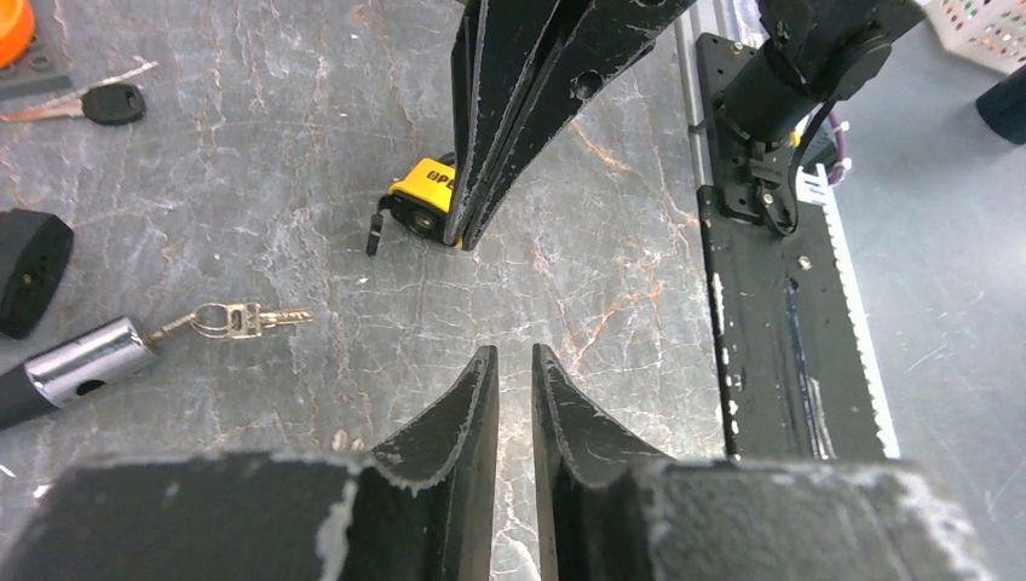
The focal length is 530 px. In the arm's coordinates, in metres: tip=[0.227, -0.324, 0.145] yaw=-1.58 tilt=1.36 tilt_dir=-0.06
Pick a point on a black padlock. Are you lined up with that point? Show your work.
Black padlock: pixel (36, 236)
Spot straight below the gripper: (455, 446)
Error right in the image ≈ -0.193 m
Error up in the image ≈ 0.076 m
Image right, in the arm's axes = (cos(yaw), sin(yaw)) = (cos(-1.58), sin(-1.58)) = (-0.009, -1.000)
Image up, in the arm's axes = (-sin(yaw), cos(yaw)) = (1.000, -0.009)
Move = error right × image right + error up × image up = -0.193 × (-0.009, -1.000) + 0.076 × (1.000, -0.009) = (0.078, 0.192) m
New position = tip + move = (0.227, -0.324) + (0.078, 0.192) = (0.305, -0.132) m
Length of the move = √(0.078² + 0.192²) = 0.207 m
Lined up (within 0.02 m)? 0.207 ≥ 0.02, so no
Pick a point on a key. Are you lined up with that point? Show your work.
Key: pixel (111, 103)
Spot straight below the gripper: (455, 446)
Error right in the image ≈ -0.201 m
Error up in the image ≈ 0.173 m
Image right, in the arm's axes = (cos(yaw), sin(yaw)) = (cos(-1.58), sin(-1.58)) = (-0.009, -1.000)
Image up, in the arm's axes = (-sin(yaw), cos(yaw)) = (1.000, -0.009)
Move = error right × image right + error up × image up = -0.201 × (-0.009, -1.000) + 0.173 × (1.000, -0.009) = (0.175, 0.199) m
New position = tip + move = (0.227, -0.324) + (0.175, 0.199) = (0.402, -0.125) m
Length of the move = √(0.175² + 0.199²) = 0.265 m
Lined up (within 0.02 m)? 0.265 ≥ 0.02, so no
